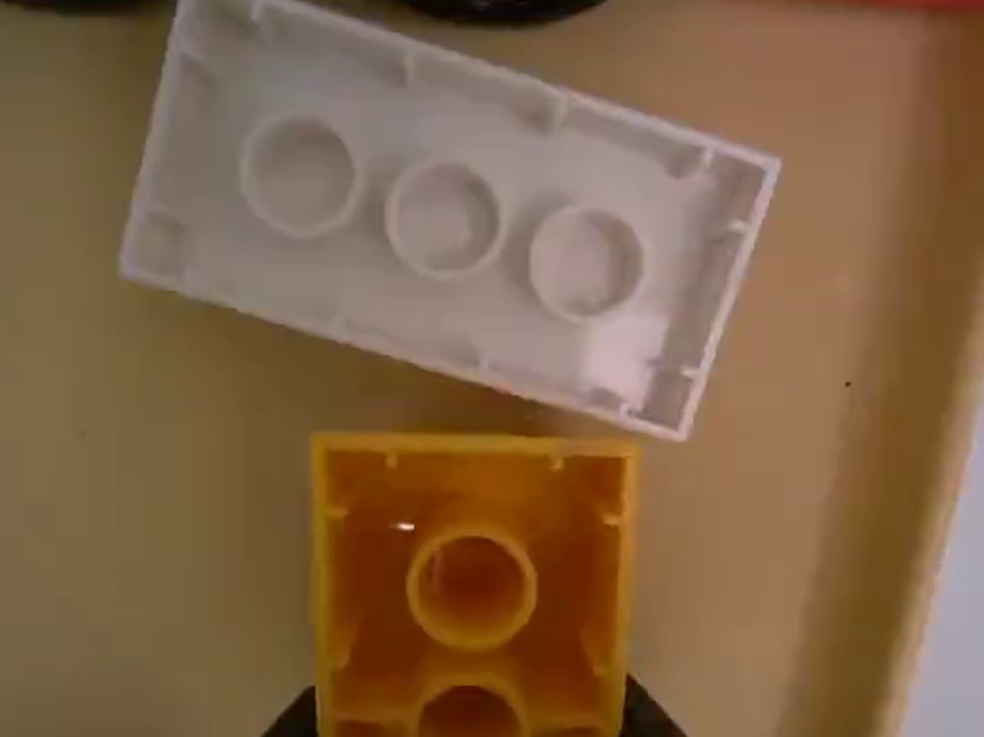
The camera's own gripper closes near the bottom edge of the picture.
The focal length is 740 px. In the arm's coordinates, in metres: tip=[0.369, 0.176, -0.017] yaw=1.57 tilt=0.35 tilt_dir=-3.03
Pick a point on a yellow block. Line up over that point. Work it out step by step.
Yellow block: at (470, 671)
Where the gripper would land: (470, 718)
Gap right in the picture ≈ 0.001 m
Gap up in the picture ≈ 0.012 m
Picture right, in the arm's axes = (cos(yaw), sin(yaw)) = (cos(1.57), sin(1.57)) = (0.001, 1.000)
Picture up, in the arm's axes = (-sin(yaw), cos(yaw)) = (-1.000, 0.001)
Move = gap right · picture right + gap up · picture up = 0.001 · (0.001, 1.000) + 0.012 · (-1.000, 0.001) = (-0.012, 0.001) m
New position = tip + move = (0.369, 0.176) + (-0.012, 0.001) = (0.357, 0.177) m
Distance to move = √((-0.012)² + 0.001²) = 0.012 m
Lined up before moving (within 0.02 m)? 0.012 < 0.02, so yes
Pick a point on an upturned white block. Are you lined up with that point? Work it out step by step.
Upturned white block: at (441, 225)
Where the gripper would land: (470, 718)
Gap right in the picture ≈ -0.002 m
Gap up in the picture ≈ 0.059 m
Picture right, in the arm's axes = (cos(yaw), sin(yaw)) = (cos(1.57), sin(1.57)) = (0.001, 1.000)
Picture up, in the arm's axes = (-sin(yaw), cos(yaw)) = (-1.000, 0.001)
Move = gap right · picture right + gap up · picture up = -0.002 · (0.001, 1.000) + 0.059 · (-1.000, 0.001) = (-0.059, -0.002) m
New position = tip + move = (0.369, 0.176) + (-0.059, -0.002) = (0.310, 0.174) m
Distance to move = √((-0.059)² + (-0.002)²) = 0.059 m
Lined up (within 0.02 m)? 0.059 ≥ 0.02, so no
